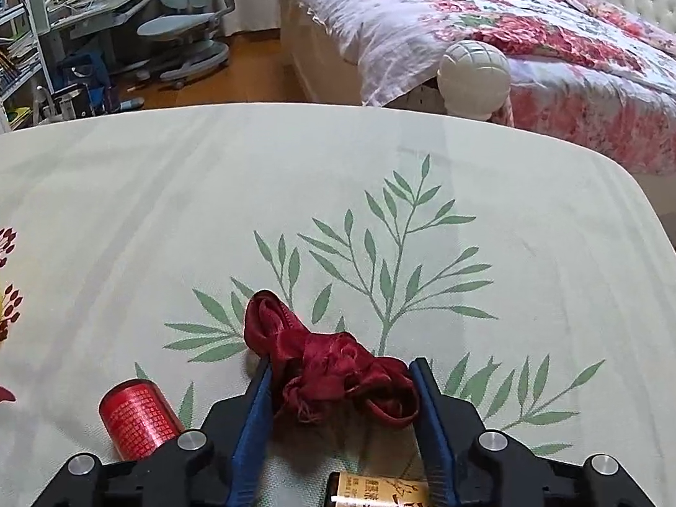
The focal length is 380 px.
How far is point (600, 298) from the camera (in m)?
0.158
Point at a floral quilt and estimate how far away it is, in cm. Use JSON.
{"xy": [498, 17], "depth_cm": 48.6}
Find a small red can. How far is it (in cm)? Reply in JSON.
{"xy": [139, 417], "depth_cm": 9.6}
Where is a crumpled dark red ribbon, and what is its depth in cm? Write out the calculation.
Position in the image: (337, 370)
Edges: (298, 420), (345, 331)
Span in pixels = √((345 - 298)² + (420 - 331)²) = 101 px
Real span ≈ 3.0 cm
Depth = focal length × real span / span in pixels = 380 × 3.0 / 101 = 11.3 cm
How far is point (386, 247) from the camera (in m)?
0.173
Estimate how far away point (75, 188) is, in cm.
20.5
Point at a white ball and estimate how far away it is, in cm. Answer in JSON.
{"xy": [474, 82], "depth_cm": 39.6}
